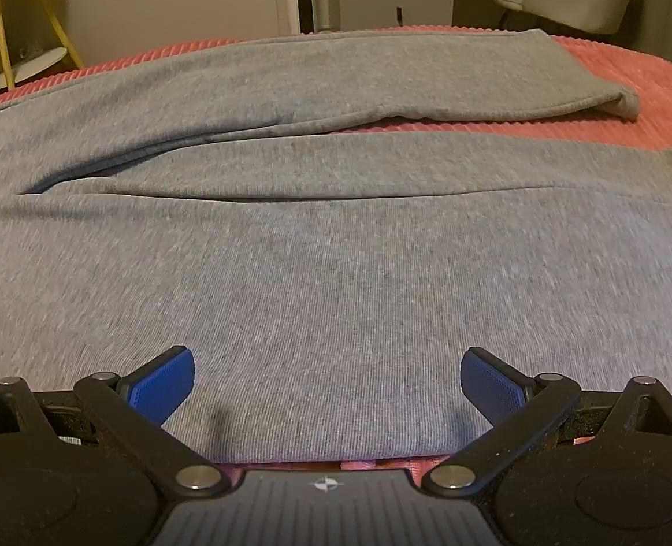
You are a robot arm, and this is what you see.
<question>distance camera the point at (x=47, y=214)
In centimeters, please. Round it.</question>
<answer>roughly 28 centimeters</answer>
<question>How far from the camera would you say the point at (x=483, y=467) is? In centimeters, please. Round it.</question>
<answer>roughly 6 centimeters</answer>
<question>Camera distance of the point at (x=196, y=193)? In centimeters, please. Round it.</question>
<answer>roughly 28 centimeters</answer>
<question>The point at (x=421, y=66) vs the point at (x=569, y=226), which is nearer the lens?</question>
<answer>the point at (x=569, y=226)</answer>
<question>Range to the point at (x=47, y=30)? In centimeters, please. Round it.</question>
<answer>roughly 137 centimeters</answer>
<question>Check whether the distance from the camera to the point at (x=532, y=153) is below 70 centimeters. True or false?</question>
<answer>true</answer>
